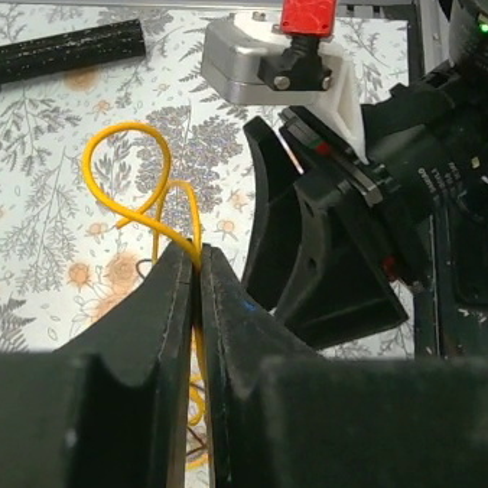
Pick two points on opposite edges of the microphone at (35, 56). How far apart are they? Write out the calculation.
Physical size ~ 3.9 cm
Opposite edges: (32, 39), (39, 76)
Size in the image = sqrt((39 - 32)**2 + (76 - 39)**2) = 38 px
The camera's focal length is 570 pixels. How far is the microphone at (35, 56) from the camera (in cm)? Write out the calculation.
Depth = focal length * physical size / size in the image = 570 * 3.9 / 38 = 58.5 cm
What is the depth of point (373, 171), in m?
0.23
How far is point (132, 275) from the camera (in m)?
0.49
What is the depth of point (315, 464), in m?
0.03
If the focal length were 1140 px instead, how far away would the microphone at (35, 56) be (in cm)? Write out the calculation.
Depth = focal length * physical size / size in the image = 1140 * 3.9 / 38 = 117.0 cm
